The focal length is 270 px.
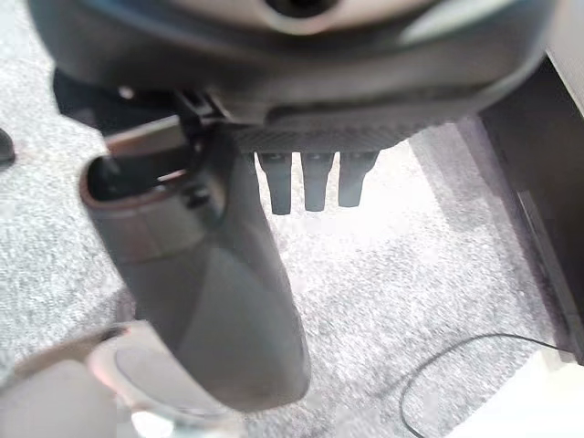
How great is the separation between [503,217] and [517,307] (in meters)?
0.18

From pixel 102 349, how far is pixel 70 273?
1.055 feet

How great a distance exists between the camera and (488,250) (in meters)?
0.54

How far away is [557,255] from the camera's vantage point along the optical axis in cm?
50.7

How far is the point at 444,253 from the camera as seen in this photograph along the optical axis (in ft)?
1.69

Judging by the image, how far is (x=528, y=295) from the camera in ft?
1.74

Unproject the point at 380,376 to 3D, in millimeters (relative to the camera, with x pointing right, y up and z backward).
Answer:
(144, -236, -442)

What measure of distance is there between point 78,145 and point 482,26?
54.9cm

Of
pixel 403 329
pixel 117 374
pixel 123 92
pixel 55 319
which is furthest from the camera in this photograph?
pixel 403 329

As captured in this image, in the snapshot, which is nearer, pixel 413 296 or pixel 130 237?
pixel 130 237

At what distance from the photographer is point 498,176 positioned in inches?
22.84

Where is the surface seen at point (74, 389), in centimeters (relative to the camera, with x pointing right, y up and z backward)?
(-9.9, -7.3, -12.5)

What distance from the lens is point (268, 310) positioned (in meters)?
0.07

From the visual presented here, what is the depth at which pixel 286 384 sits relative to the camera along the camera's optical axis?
8.4 centimetres

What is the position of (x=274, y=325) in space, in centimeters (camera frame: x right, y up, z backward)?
(-0.4, -2.6, -7.4)

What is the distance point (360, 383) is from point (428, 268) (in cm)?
23.1

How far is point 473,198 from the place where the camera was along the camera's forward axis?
1.827 feet

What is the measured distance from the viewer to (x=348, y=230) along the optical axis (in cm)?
48.3

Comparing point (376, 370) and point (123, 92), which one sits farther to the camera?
point (376, 370)

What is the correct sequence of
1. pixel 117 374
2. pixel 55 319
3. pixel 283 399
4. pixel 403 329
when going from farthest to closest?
pixel 403 329 > pixel 55 319 > pixel 117 374 > pixel 283 399

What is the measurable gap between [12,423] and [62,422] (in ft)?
0.06

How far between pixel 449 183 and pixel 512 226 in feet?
0.52

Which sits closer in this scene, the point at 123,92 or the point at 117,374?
the point at 123,92
